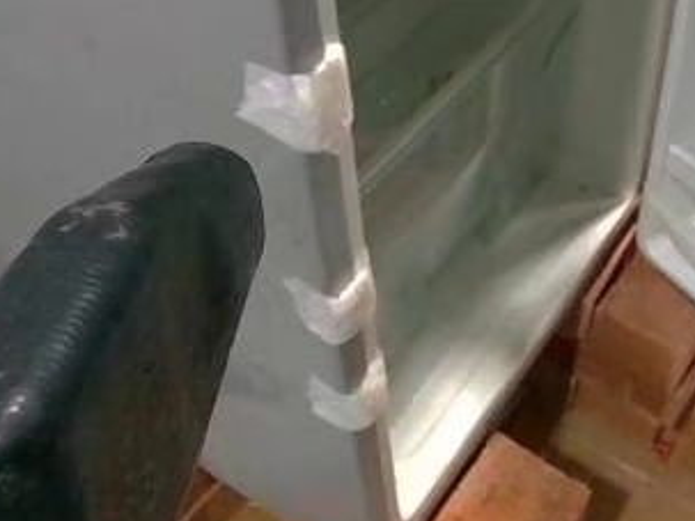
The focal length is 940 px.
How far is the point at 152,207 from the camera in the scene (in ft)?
0.265

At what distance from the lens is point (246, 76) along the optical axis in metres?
0.365

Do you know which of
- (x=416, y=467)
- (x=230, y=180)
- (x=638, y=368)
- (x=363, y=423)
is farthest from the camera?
(x=638, y=368)

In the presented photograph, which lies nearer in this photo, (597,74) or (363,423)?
(363,423)

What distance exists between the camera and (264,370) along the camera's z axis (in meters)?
0.544

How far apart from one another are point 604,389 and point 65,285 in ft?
2.840

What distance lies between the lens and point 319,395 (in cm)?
52.1

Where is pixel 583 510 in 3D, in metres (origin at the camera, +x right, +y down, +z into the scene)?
(0.182, 0.192, 0.719)

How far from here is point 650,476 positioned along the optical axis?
35.54 inches

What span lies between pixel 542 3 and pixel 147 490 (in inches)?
26.37

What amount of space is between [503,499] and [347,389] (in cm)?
27.8

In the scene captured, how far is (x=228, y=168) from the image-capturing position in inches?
3.93

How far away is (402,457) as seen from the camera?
0.706 metres

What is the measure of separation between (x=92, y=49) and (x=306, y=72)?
12.4 centimetres

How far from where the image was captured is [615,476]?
35.68 inches

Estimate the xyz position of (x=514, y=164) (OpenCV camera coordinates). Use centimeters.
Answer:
(15.1, -8.6, 82.8)

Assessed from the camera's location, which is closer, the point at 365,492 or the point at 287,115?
the point at 287,115

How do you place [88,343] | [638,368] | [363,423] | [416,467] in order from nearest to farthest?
[88,343] < [363,423] < [416,467] < [638,368]

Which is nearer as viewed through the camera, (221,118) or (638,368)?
(221,118)

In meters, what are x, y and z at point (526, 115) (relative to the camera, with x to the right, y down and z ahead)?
(0.156, -0.125, 0.792)

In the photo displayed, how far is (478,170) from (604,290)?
0.171m

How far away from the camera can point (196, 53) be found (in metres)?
0.377
